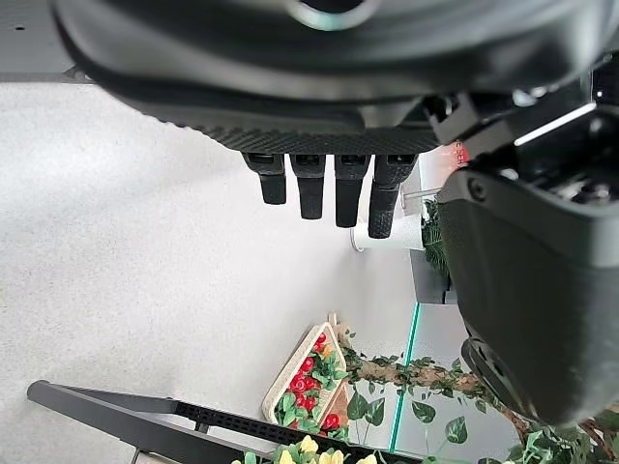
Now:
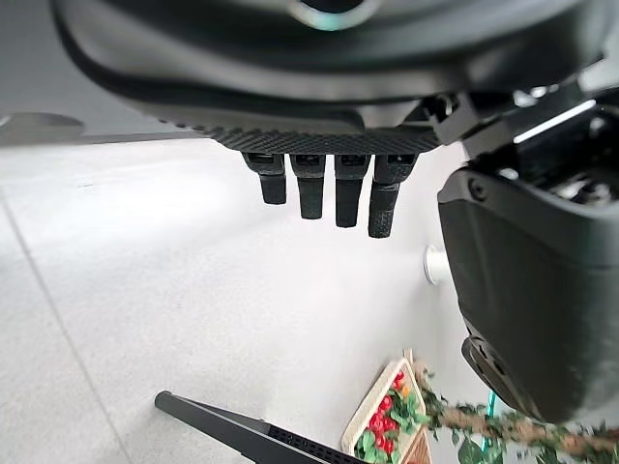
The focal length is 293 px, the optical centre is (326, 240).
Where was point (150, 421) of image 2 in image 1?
[23, 415]
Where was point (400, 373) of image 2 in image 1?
[322, 336]
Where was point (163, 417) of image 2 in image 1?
[40, 408]
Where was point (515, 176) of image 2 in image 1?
on the gripper
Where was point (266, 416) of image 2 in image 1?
[174, 393]
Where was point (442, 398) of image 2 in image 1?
[361, 354]
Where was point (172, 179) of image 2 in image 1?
[28, 133]
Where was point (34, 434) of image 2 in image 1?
out of view
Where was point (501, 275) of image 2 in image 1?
on the gripper
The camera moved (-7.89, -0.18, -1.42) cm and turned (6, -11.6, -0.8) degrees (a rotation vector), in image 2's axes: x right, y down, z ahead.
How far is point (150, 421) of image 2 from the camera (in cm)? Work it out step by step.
Match in image 1: (23, 415)
Lens distortion: too large to triangulate
Estimated depth ≈ 57.3 cm
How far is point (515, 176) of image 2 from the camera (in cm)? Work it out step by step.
Match in image 1: it moves with the camera, so can't triangulate
Estimated depth ≈ 5.5 cm
